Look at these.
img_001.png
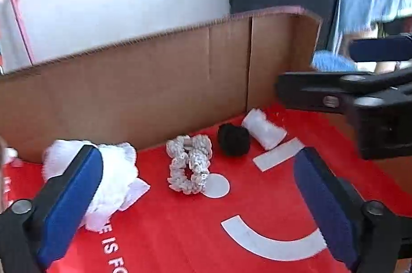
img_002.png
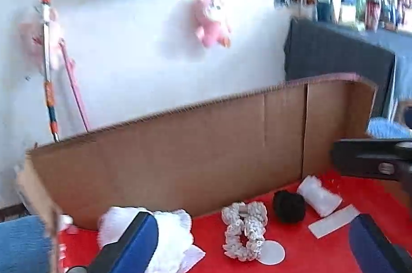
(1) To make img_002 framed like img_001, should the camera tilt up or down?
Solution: down
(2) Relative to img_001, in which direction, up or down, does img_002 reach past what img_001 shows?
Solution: up
